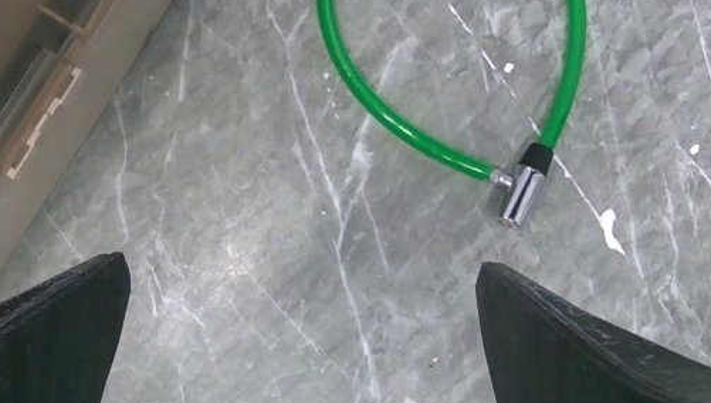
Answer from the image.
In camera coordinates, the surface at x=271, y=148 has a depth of 425 millimeters.
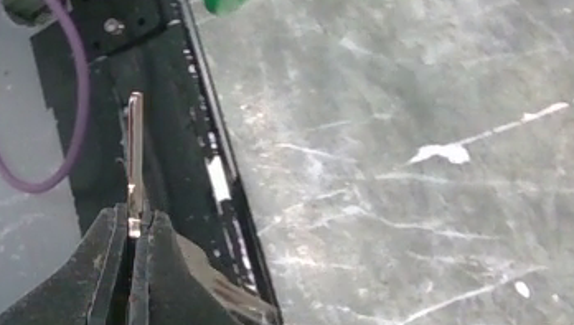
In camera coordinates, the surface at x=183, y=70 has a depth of 495 millimeters.
